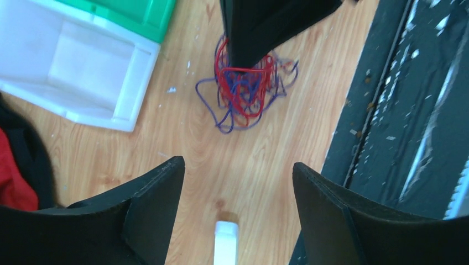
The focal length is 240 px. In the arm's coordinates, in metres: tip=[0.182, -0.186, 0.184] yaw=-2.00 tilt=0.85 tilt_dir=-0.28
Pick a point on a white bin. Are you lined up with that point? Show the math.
White bin: at (77, 63)
Where the gripper would land if it went straight down: (260, 144)
Error right in the image ≈ -0.272 m
Error up in the image ≈ 0.111 m
Image right, in the arm's axes = (cos(yaw), sin(yaw)) = (cos(-2.00), sin(-2.00)) = (-0.416, -0.909)
Image up, in the arm's axes = (-sin(yaw), cos(yaw)) = (0.909, -0.416)
Move = error right × image right + error up × image up = -0.272 × (-0.416, -0.909) + 0.111 × (0.909, -0.416) = (0.214, 0.201) m
Goal = tip + move = (0.182, -0.186) + (0.214, 0.201) = (0.396, 0.015) m
Distance to move = √(0.214² + 0.201²) = 0.294 m
Lined up (within 0.02 m)? 0.294 ≥ 0.02, so no
